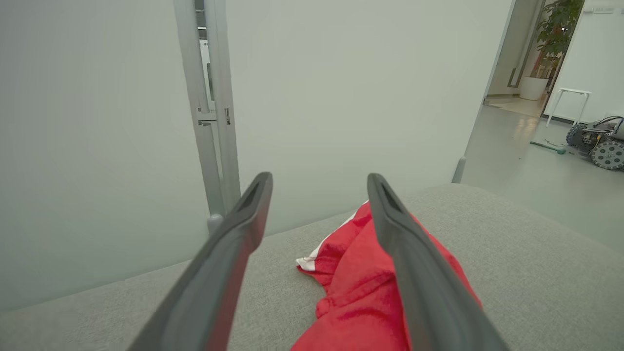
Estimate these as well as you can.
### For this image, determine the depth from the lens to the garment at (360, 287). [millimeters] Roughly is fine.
approx. 206 millimeters

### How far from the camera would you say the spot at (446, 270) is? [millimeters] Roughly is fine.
approx. 62 millimeters

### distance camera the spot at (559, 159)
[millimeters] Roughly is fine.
approx. 1918 millimeters

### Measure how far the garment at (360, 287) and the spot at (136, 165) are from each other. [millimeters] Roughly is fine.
approx. 487 millimeters

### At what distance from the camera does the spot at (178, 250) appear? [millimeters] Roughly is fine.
approx. 584 millimeters

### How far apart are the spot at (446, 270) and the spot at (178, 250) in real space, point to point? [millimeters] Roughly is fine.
approx. 662 millimeters

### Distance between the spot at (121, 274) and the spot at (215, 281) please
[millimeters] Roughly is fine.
approx. 665 millimeters

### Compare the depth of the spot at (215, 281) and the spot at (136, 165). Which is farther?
the spot at (136, 165)

